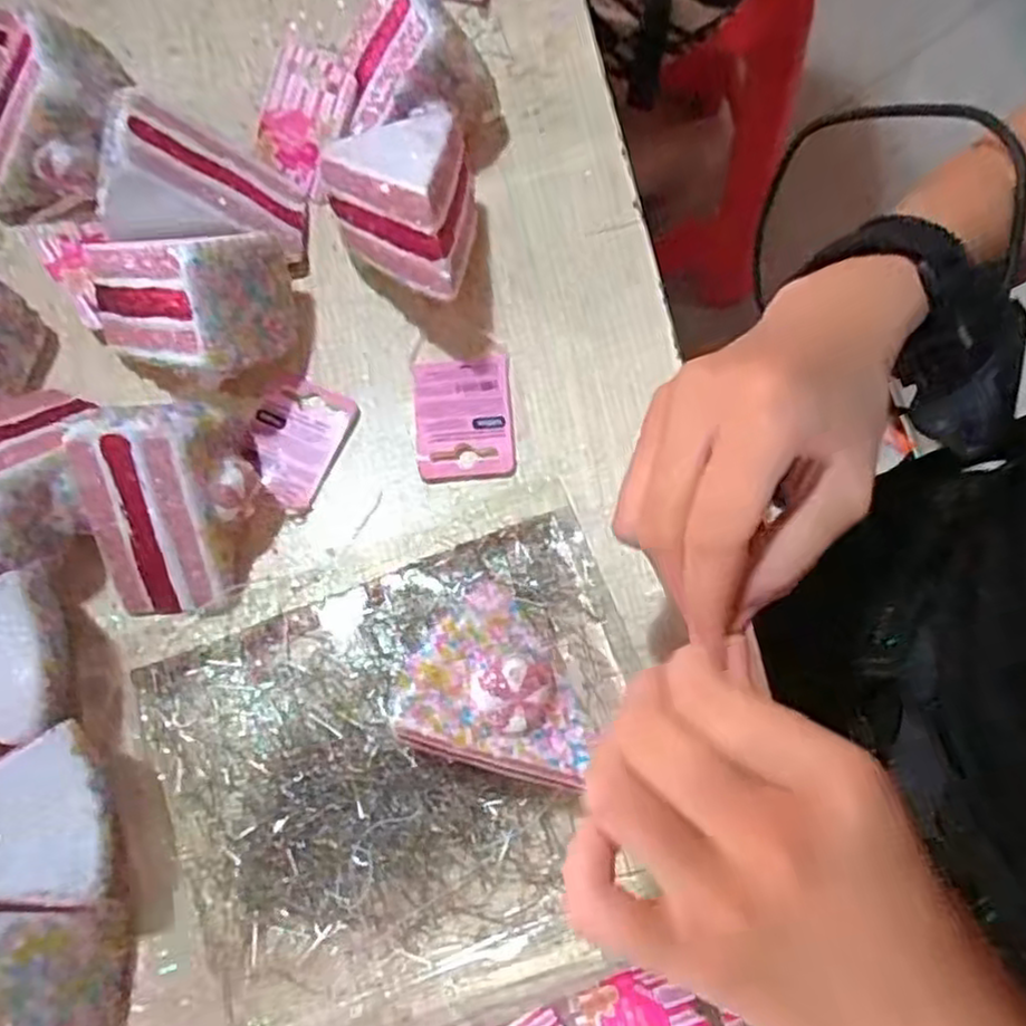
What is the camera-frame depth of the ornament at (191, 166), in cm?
36.4
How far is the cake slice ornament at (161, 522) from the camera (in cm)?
33.2
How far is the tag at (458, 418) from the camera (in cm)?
37.2
